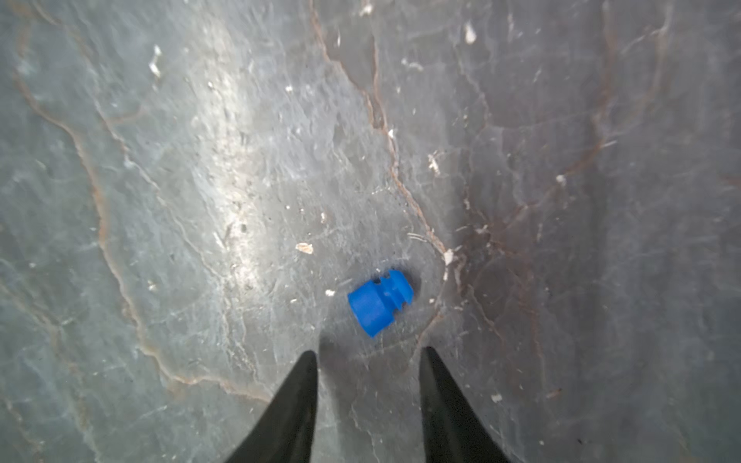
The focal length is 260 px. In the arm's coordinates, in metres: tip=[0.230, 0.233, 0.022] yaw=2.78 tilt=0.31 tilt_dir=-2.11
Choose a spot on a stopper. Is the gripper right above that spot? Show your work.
Stopper: pixel (378, 302)
Where the gripper would land: (364, 352)
Gap right in the image ≈ 0.004 m
Gap up in the image ≈ 0.024 m
Image right, in the arm's axes = (cos(yaw), sin(yaw)) = (cos(2.78), sin(2.78)) = (-0.935, 0.354)
Image up, in the arm's axes = (-sin(yaw), cos(yaw)) = (-0.354, -0.935)
Move = gap right × image right + gap up × image up = 0.004 × (-0.935, 0.354) + 0.024 × (-0.354, -0.935) = (-0.012, -0.021) m
Goal = tip + move = (0.230, 0.233) + (-0.012, -0.021) = (0.218, 0.212) m
Distance to move = √((-0.012)² + (-0.021)²) = 0.024 m
Lined up (within 0.02 m)? 0.024 ≥ 0.02, so no
